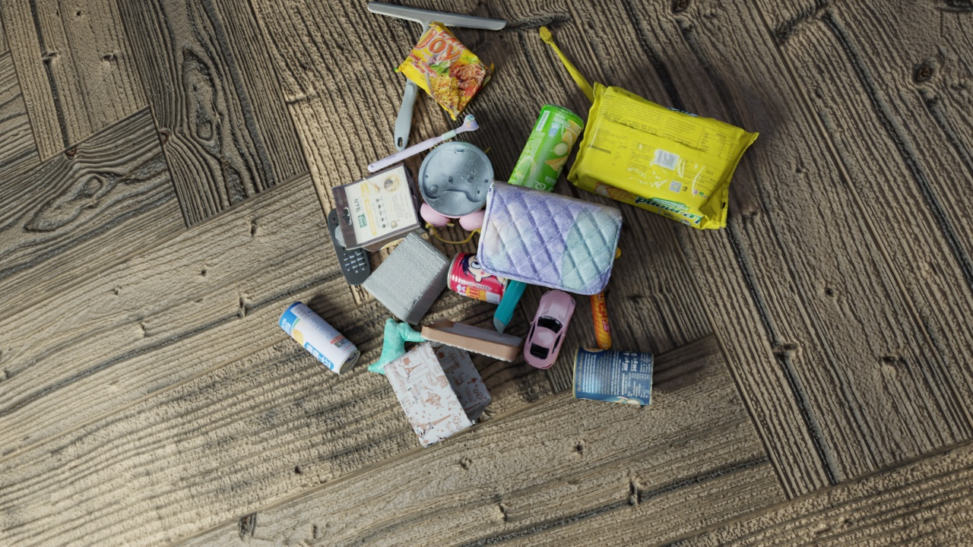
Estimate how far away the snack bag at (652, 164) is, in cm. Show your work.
Opposite edges: (584, 132), (731, 180)
Actual size ≈ 22.6 cm
Apparent size = √((731 − 584)² + (180 − 132)²) = 155 px
Focal length ≈ 700 px
Depth = focal length × actual size ÷ apparent size = 700 × 22.6 ÷ 155 = 102.1 cm
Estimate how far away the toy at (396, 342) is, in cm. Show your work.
Opposite edges: (403, 321), (383, 374)
Actual size ≈ 8.9 cm
Apparent size = √((403 − 383)² + (374 − 321)²) = 57 px
Depth = focal length × actual size ÷ apparent size = 700 × 8.9 ÷ 57 = 109.3 cm
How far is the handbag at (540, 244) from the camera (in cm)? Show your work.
Opposite edges: (482, 226), (615, 254)
Actual size ≈ 19.3 cm
Apparent size = √((615 − 482)² + (254 − 226)²) = 136 px
Depth = focal length × actual size ÷ apparent size = 700 × 19.3 ÷ 136 = 99.3 cm
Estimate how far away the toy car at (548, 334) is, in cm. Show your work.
Opposite edges: (561, 290), (535, 367)
Actual size ≈ 12.3 cm
Apparent size = √((561 − 535)² + (367 − 290)²) = 81 px
Depth = focal length × actual size ÷ apparent size = 700 × 12.3 ÷ 81 = 106.3 cm
